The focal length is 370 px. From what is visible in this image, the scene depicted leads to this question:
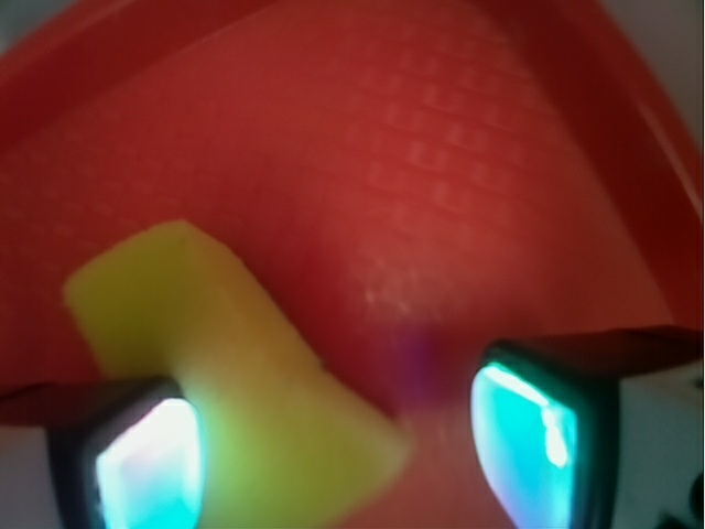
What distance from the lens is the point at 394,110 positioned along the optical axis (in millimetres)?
105

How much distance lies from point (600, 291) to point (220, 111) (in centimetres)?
12.0

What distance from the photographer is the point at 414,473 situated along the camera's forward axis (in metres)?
0.09

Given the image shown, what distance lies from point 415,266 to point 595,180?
0.06 metres

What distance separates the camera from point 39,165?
0.10 m

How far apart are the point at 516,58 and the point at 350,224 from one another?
7.4 cm

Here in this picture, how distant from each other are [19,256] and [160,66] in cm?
6.9

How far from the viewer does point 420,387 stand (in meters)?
0.10

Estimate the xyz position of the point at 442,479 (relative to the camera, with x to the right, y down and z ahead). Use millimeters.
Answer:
(28, 55, 92)

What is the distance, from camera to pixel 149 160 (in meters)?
0.10

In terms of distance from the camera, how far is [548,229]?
0.10 metres

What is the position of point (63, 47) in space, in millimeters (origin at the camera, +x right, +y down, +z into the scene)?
(-74, -61, 90)

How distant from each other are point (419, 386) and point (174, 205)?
83 mm

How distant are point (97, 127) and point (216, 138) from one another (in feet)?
0.12

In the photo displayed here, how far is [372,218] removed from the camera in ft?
0.33

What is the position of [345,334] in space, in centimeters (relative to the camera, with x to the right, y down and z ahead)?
(0.3, 1.7, 9.6)

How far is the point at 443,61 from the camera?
0.351ft

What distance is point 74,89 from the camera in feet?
0.32
